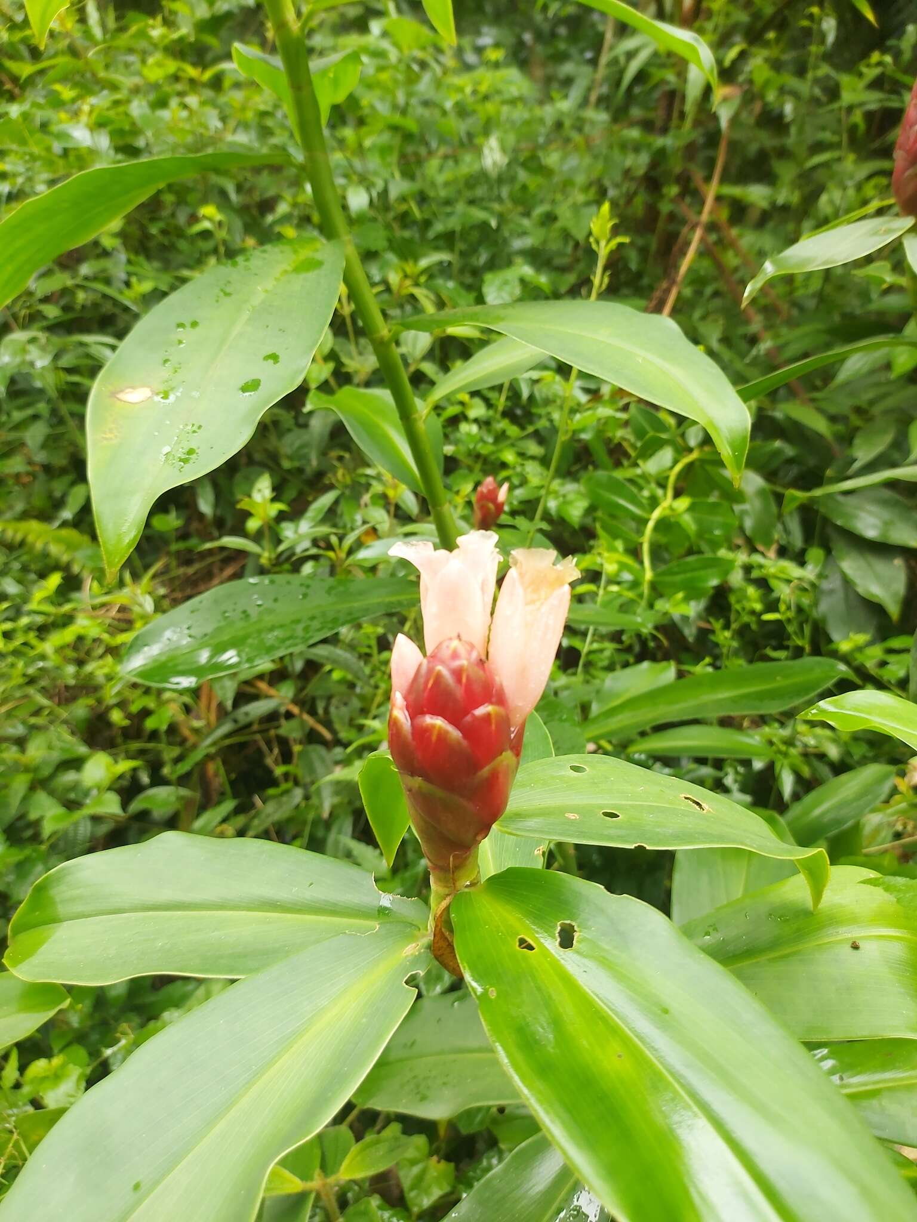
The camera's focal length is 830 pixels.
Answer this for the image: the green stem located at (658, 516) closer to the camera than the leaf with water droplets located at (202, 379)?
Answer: nope
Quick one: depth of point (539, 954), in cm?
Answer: approx. 21.1 cm
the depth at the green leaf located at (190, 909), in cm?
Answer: approx. 28.3 cm
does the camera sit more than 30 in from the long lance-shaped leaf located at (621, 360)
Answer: nope
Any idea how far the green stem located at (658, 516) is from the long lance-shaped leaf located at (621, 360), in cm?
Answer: approx. 24.8 cm
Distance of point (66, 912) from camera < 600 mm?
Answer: yep
